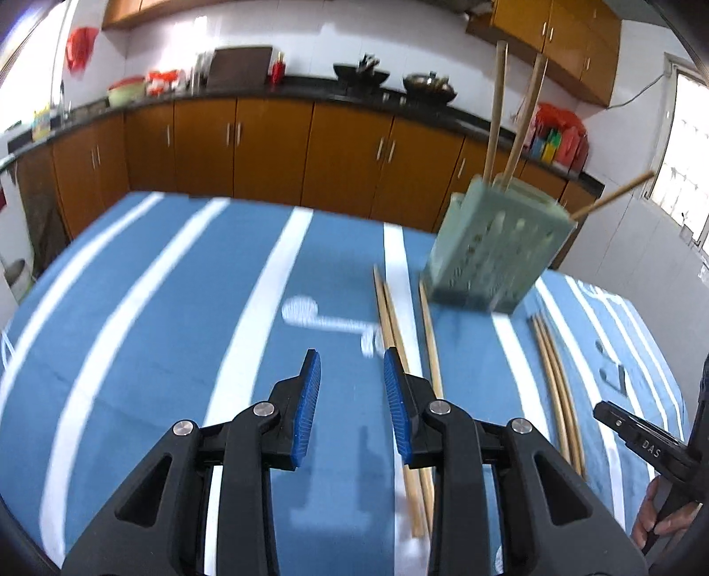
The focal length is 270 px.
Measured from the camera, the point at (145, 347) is 17 cm away.
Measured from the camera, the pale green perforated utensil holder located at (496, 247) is 24 cm away.
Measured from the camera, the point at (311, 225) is 36 cm away.
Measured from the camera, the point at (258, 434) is 7 cm away.
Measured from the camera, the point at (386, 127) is 113 cm away.
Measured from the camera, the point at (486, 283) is 27 cm away.
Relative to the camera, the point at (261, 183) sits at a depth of 130 cm.
